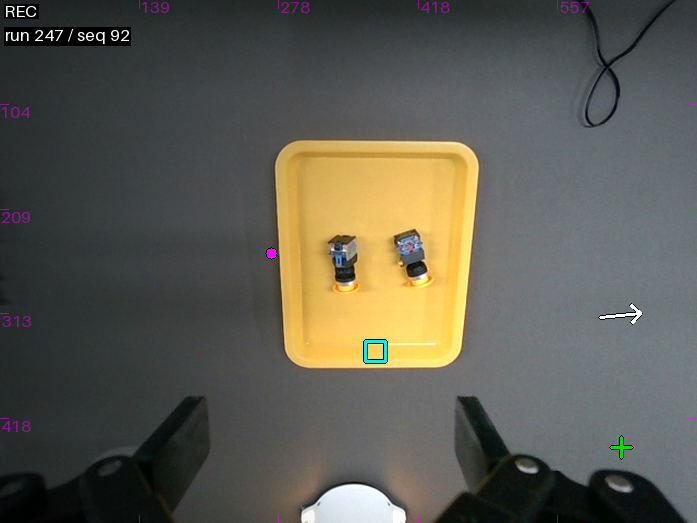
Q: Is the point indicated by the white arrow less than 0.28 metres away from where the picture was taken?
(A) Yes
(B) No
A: B
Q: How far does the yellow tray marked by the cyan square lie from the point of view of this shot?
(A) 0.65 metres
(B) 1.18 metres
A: A
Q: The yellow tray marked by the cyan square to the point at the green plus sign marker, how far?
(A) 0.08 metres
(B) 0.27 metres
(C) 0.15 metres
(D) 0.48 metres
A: D
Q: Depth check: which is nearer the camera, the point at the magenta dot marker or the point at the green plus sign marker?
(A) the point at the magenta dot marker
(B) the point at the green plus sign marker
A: A
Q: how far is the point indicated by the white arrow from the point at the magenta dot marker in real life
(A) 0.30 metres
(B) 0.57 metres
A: B
